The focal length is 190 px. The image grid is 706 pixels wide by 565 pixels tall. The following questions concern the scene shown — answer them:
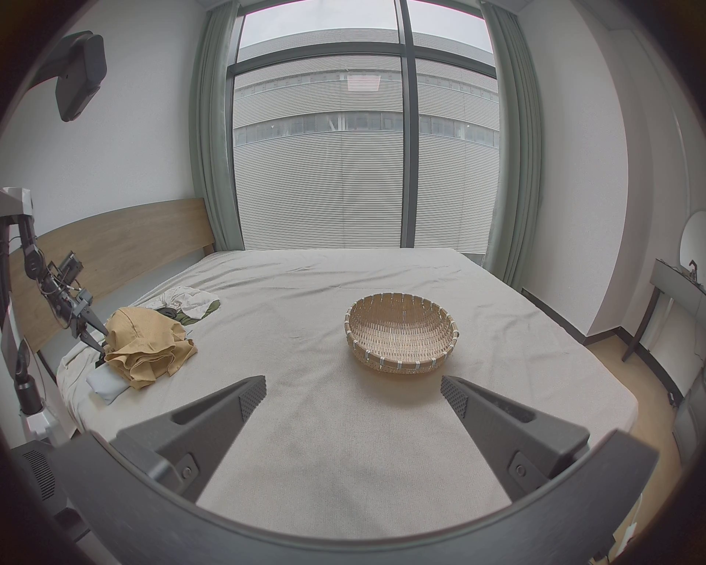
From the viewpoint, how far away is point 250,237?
1.489 metres

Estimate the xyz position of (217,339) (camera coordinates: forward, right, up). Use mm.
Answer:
(488, -407, -169)

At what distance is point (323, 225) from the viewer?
145.8 centimetres

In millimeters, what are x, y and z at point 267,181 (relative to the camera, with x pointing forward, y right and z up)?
(1326, -679, 803)

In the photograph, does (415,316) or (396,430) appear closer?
(396,430)

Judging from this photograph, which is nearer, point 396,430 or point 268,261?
point 396,430

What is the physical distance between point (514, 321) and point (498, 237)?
101.7cm

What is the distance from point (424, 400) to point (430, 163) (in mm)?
1431

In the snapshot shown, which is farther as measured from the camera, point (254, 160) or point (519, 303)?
point (254, 160)

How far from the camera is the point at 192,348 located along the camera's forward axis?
1.368ft

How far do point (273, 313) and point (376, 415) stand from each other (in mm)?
462

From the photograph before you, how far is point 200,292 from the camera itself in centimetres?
66.7

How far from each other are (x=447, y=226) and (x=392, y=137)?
0.800m

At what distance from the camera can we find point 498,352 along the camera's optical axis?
1.325ft

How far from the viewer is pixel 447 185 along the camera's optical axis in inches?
47.93

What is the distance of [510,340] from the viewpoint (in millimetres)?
440

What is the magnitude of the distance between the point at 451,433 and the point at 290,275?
86.2cm

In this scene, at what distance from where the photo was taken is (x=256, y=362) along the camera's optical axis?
418 mm

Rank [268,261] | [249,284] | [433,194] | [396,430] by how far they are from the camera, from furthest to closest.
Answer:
[433,194] > [268,261] > [249,284] > [396,430]

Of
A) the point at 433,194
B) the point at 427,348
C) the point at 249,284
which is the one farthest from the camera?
the point at 433,194

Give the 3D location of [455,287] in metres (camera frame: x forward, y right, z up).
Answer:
(0.759, 0.438, -0.020)

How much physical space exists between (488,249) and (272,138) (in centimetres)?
191.1

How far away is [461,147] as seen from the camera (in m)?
1.095
